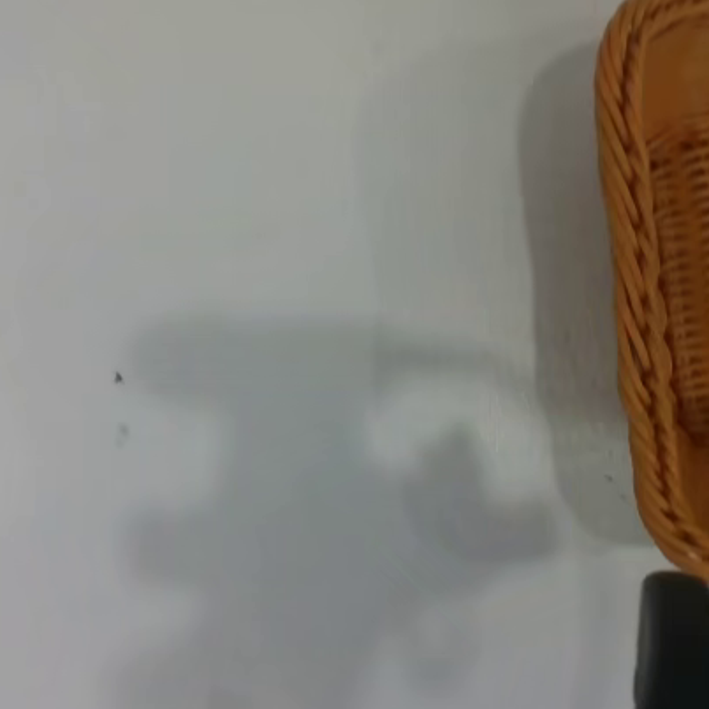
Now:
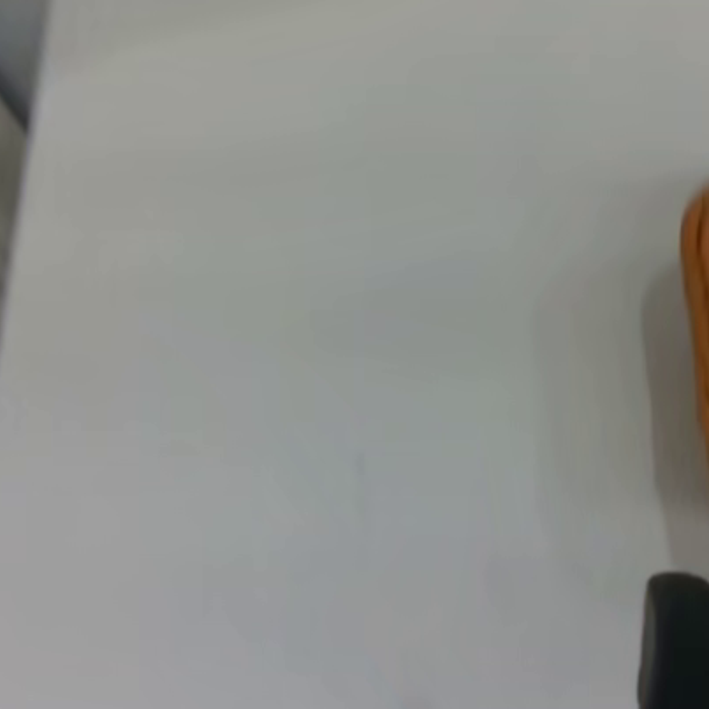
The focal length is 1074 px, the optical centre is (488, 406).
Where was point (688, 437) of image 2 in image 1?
[584, 327]
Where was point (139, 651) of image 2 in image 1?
out of view
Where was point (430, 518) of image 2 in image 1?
[232, 462]
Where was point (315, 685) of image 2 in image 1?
[94, 701]
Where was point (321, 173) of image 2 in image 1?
out of view
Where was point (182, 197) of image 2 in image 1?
out of view
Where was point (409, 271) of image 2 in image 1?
[162, 72]
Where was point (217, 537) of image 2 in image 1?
out of view
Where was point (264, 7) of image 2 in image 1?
out of view
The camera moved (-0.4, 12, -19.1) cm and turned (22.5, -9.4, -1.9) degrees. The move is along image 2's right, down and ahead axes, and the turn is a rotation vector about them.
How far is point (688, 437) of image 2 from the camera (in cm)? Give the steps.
Same point in image 1: (584, 327)
Lens distortion: small
Corrected for the turn = (584, 327) rotated by (-22.5, 9.4, 1.9) degrees = (773, 773)
Parallax in y = 773 - 437 = 336 px
Pixels from centre = 773 - 406 = 367 px
Depth = (focal length · move down - pixels from centre · move ahead) / parallax = (1074 · 12 - 367 · (-19.1)) / 336 = (12888 - (-7009.7)) / 336 = 19897.7 / 336 = 59.2 cm
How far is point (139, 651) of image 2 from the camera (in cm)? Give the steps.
Same point in image 1: out of view, so can't triangulate
Depth by eye ≈ 55.6 cm
